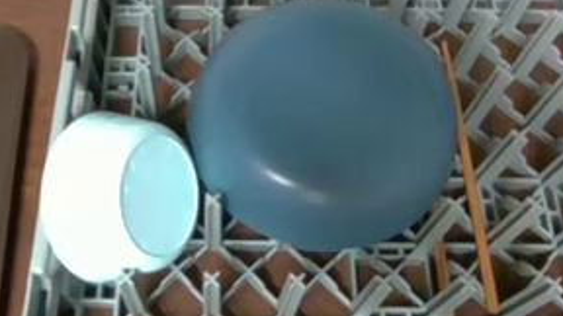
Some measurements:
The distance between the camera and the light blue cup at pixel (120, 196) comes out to 38.4 cm.
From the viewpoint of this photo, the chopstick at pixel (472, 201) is 50.7 cm away.
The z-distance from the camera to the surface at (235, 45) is 45.4 cm.
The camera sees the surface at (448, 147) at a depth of 45.4 cm.
